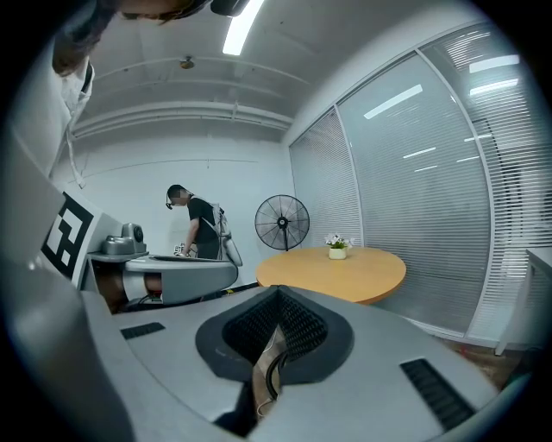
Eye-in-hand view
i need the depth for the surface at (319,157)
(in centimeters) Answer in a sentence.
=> The depth of the surface at (319,157) is 155 cm.
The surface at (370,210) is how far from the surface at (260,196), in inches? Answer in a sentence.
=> Measured in 3D, the distance from the surface at (260,196) to the surface at (370,210) is 62 in.
